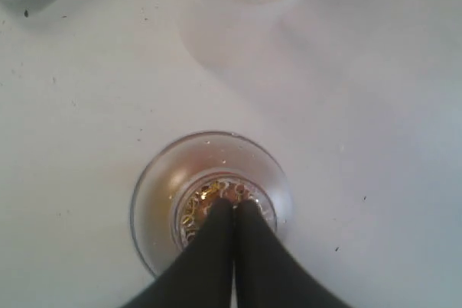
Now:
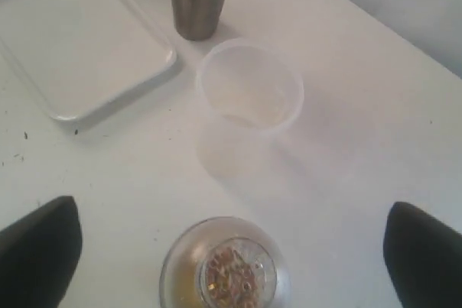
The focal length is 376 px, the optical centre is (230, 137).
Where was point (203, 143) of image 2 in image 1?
[188, 22]
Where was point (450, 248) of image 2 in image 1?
on the gripper
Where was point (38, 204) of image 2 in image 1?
out of view
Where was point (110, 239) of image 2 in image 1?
[85, 143]
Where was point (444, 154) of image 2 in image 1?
out of view
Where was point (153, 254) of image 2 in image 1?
[137, 158]
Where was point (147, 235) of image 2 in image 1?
[127, 137]
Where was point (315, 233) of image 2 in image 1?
[322, 128]
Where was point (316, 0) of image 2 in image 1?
out of view
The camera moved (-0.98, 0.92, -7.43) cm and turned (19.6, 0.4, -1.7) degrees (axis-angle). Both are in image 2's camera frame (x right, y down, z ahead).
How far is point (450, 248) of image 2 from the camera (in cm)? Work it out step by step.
Match in image 1: it moves with the camera, so can't triangulate
Depth ≈ 9.0 cm
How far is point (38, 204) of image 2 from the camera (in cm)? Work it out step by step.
Match in image 1: out of view, so can't triangulate
Depth ≈ 39.6 cm
